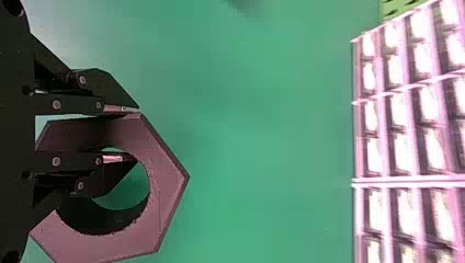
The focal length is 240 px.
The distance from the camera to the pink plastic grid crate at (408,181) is 360 mm.
